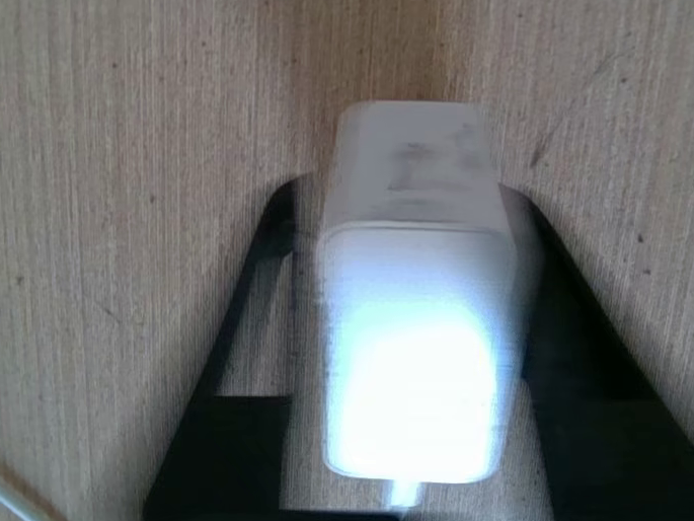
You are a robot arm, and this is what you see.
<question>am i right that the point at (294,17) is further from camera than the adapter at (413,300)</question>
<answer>Yes.</answer>
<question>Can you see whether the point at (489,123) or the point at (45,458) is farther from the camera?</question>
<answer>The point at (45,458).</answer>
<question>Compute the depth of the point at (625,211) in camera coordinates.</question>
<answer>About 0.148 m.</answer>
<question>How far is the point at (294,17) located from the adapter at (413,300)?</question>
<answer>About 0.079 m.</answer>
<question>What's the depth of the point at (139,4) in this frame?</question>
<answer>About 0.141 m.</answer>
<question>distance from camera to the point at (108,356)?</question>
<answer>About 0.172 m.</answer>
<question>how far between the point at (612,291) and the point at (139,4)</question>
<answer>About 0.125 m.</answer>
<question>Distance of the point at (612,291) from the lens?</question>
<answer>About 0.154 m.</answer>
